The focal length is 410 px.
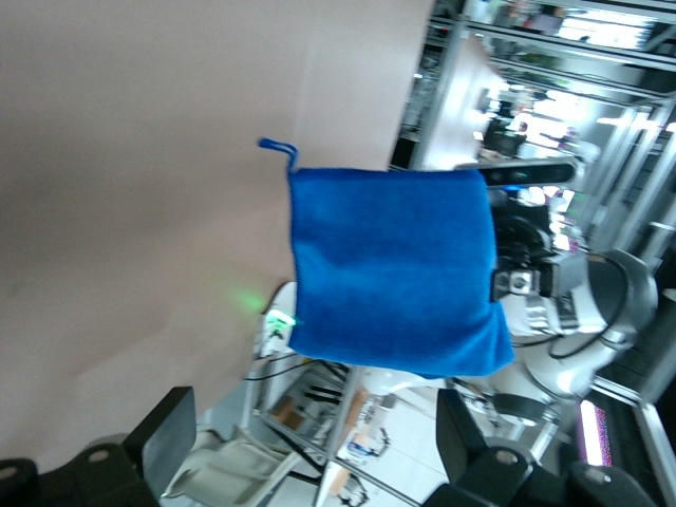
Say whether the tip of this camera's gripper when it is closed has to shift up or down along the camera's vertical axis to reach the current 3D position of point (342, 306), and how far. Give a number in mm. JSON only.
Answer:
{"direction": "up", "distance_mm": 31}

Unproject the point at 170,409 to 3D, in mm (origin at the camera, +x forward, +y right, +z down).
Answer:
(133, -56, 49)

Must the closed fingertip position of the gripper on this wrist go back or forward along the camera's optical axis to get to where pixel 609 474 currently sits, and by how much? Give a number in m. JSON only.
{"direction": "back", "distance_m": 0.068}

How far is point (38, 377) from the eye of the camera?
0.54 meters

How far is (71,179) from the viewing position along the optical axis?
0.48 meters

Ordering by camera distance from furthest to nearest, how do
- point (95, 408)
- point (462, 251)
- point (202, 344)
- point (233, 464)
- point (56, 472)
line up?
point (233, 464), point (202, 344), point (95, 408), point (462, 251), point (56, 472)

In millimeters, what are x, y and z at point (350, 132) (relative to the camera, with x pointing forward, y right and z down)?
(1180, 26, -362)

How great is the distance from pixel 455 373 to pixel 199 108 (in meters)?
0.56

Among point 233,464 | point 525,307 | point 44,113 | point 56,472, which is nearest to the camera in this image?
point 56,472

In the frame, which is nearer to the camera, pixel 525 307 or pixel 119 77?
pixel 525 307

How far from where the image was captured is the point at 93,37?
44.9 centimetres

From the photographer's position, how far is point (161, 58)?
533mm

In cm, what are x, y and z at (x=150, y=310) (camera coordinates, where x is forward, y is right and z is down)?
(68.7, -32.2, 8.8)

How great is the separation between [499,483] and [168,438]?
0.10 meters

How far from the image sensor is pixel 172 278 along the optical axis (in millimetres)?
712

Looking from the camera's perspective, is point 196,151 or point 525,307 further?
point 196,151

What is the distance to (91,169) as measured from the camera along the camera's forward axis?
0.50 metres

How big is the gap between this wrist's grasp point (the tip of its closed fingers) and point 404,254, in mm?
121

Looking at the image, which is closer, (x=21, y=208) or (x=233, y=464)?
(x=21, y=208)

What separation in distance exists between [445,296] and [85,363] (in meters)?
0.58

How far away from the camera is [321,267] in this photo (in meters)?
0.26

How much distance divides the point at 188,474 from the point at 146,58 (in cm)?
110.2

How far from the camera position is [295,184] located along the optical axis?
261 millimetres

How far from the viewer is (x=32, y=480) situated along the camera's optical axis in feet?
0.33

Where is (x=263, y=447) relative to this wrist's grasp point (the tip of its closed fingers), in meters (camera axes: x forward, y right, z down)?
(1.176, -0.246, 0.561)

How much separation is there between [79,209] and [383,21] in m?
0.95

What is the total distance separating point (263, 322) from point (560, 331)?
2.724ft
